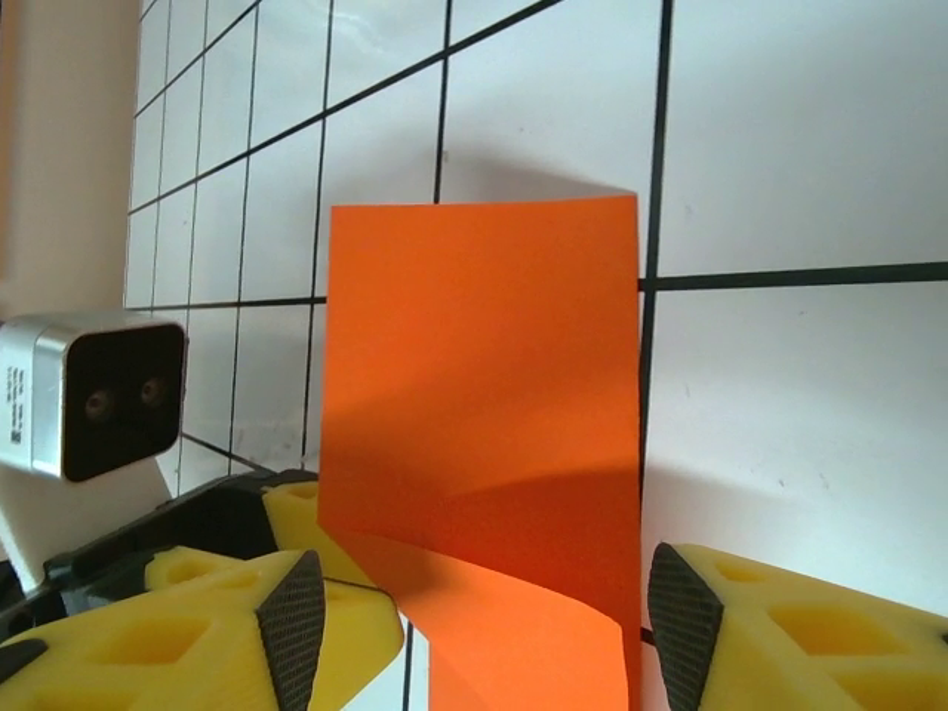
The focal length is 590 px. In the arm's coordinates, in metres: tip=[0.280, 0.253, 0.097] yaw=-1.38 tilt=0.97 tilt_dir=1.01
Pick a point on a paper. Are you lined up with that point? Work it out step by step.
Paper: pixel (482, 362)
Spot straight below the gripper: (725, 520)
Error right in the image ≈ -0.053 m
Error up in the image ≈ 0.045 m
Image right, in the arm's axes = (cos(yaw), sin(yaw)) = (cos(-1.38), sin(-1.38)) = (0.190, -0.982)
Image up, in the arm's axes = (-sin(yaw), cos(yaw)) = (0.982, 0.190)
Move = error right × image right + error up × image up = -0.053 × (0.190, -0.982) + 0.045 × (0.982, 0.190) = (0.034, 0.061) m
Goal = tip + move = (0.280, 0.253) + (0.034, 0.061) = (0.314, 0.314) m
Distance to move = √(0.034² + 0.061²) = 0.070 m
Lined up (within 0.02 m)? 0.070 ≥ 0.02, so no
